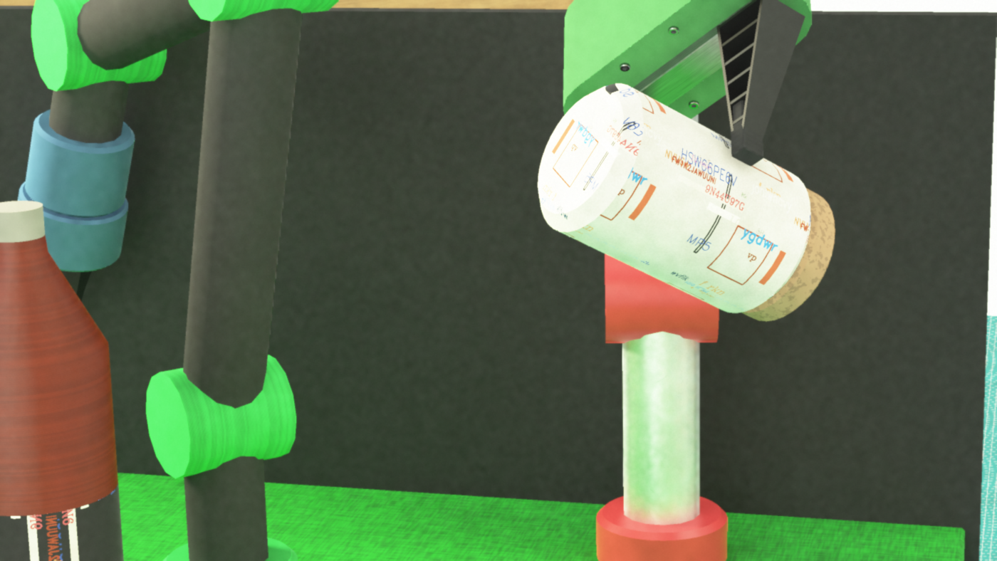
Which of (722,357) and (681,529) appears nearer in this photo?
(681,529)

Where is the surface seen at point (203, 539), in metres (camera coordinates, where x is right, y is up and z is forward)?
(-0.188, -0.165, 1.344)

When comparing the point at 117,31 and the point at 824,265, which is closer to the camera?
the point at 824,265

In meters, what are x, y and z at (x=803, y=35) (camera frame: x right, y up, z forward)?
(0.139, 0.112, 0.964)

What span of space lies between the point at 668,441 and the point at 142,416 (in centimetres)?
45.2

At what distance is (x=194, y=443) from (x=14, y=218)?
0.833ft

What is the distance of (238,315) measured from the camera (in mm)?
1284

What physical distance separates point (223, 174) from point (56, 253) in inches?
12.58

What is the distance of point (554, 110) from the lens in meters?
1.490

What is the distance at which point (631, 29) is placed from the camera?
97.9 centimetres

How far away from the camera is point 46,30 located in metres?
1.462

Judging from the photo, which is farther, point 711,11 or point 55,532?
point 55,532

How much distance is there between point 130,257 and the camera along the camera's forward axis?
5.250 ft

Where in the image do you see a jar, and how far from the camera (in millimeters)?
[684,205], 899 millimeters

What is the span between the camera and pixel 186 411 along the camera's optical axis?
130.1 centimetres

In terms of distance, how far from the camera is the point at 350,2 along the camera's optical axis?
17.064 feet

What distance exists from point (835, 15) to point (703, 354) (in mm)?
258

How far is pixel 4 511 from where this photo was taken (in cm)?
110.4
